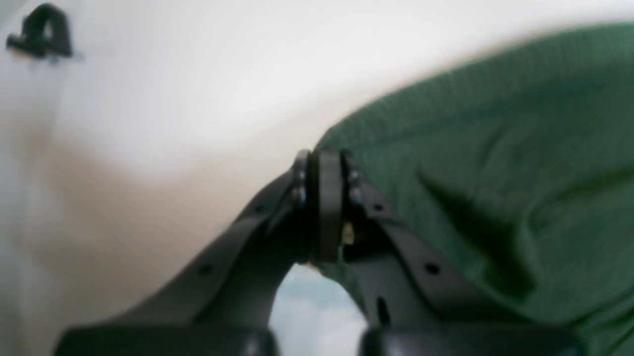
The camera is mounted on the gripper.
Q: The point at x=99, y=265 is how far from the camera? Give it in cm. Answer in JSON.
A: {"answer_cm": 20}
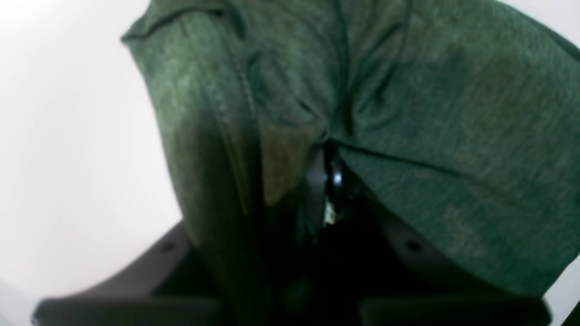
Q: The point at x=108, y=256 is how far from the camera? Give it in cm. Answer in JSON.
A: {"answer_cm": 17}
